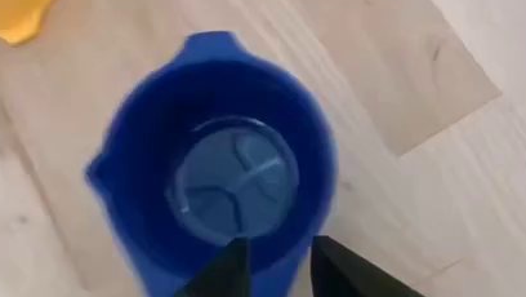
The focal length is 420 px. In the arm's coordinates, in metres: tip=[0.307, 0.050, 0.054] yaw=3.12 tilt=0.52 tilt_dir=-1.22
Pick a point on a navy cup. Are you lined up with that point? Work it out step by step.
Navy cup: at (233, 186)
Where the gripper would land: (280, 252)
Error right in the picture ≈ -0.024 m
Error up in the picture ≈ 0.024 m
Picture right, in the arm's axes = (cos(yaw), sin(yaw)) = (cos(3.12), sin(3.12)) = (-1.000, 0.022)
Picture up, in the arm's axes = (-sin(yaw), cos(yaw)) = (-0.022, -1.000)
Move = error right × picture right + error up × picture up = -0.024 × (-1.000, 0.022) + 0.024 × (-0.022, -1.000) = (0.023, -0.025) m
Target = tip + move = (0.307, 0.050) + (0.023, -0.025) = (0.330, 0.025) m
Distance to move = √(0.023² + (-0.025)²) = 0.034 m
Lined up (within 0.02 m)? 0.034 ≥ 0.02, so no
